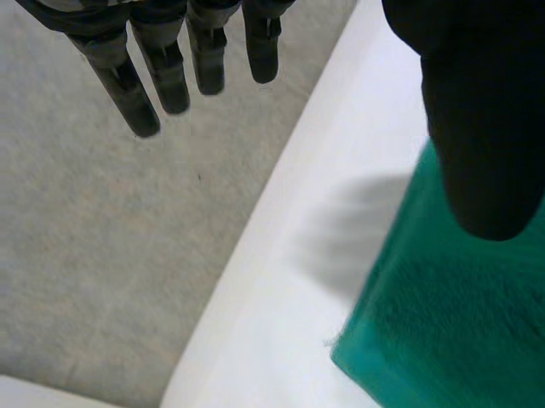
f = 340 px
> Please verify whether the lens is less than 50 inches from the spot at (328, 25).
Yes
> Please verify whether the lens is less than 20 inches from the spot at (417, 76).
Yes
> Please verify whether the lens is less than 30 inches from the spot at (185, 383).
Yes
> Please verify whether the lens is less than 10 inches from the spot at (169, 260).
No
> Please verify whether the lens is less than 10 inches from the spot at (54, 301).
No
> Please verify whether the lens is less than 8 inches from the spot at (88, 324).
No
